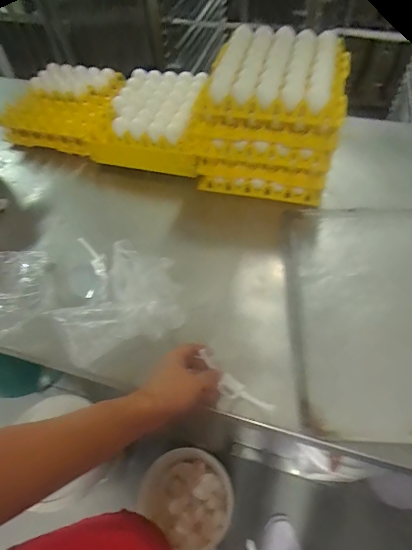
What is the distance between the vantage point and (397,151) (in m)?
0.900

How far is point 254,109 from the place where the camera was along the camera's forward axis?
673 mm

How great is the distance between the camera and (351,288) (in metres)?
0.667

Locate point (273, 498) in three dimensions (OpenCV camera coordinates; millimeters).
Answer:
(233, 770, 1199)

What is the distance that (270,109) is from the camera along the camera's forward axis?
670mm

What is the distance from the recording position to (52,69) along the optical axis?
1106mm

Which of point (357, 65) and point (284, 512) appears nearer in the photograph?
point (284, 512)

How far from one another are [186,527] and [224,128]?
3.580ft

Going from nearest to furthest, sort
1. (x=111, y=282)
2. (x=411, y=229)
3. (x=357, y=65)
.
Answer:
(x=111, y=282)
(x=411, y=229)
(x=357, y=65)

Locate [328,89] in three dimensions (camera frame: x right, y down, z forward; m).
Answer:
(0.224, -0.340, 0.636)

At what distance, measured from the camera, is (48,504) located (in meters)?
0.901

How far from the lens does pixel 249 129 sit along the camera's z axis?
732 millimetres

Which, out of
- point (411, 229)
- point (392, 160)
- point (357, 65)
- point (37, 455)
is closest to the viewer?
point (37, 455)

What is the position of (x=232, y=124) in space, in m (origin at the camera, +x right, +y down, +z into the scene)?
(0.055, -0.311, 0.721)

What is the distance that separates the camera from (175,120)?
868 millimetres

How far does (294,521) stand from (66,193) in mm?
1252

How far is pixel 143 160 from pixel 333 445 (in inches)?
29.92

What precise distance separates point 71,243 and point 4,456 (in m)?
0.508

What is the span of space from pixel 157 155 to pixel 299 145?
0.359 metres

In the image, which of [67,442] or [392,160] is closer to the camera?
[67,442]

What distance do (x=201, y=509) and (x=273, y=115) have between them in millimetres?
1095

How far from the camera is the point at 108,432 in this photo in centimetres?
43.2

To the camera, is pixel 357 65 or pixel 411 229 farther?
pixel 357 65
